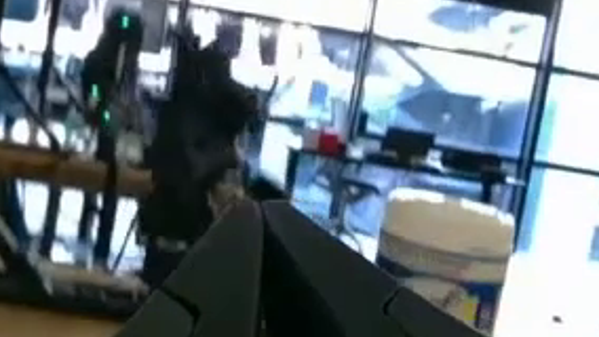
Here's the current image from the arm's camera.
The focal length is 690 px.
For this image, determine the depth of the spot at column 418, row 304. I need it in meters.
Answer: The distance between the lens and the spot at column 418, row 304 is 0.08 meters.
Need depth of the spot at column 346, row 24 from the camera. I need it in meters.
Answer: The estimated depth of the spot at column 346, row 24 from the camera is 4.60 meters.
how far the spot at column 5, row 226 from the spot at column 110, row 154
I need it in meters.
Answer: The direct distance between the spot at column 5, row 226 and the spot at column 110, row 154 works out to 1.04 meters.
Tell me the distance from the viewpoint to the spot at column 308, row 108. I need it in meters.
Answer: The distance between the lens and the spot at column 308, row 108 is 4.63 meters.
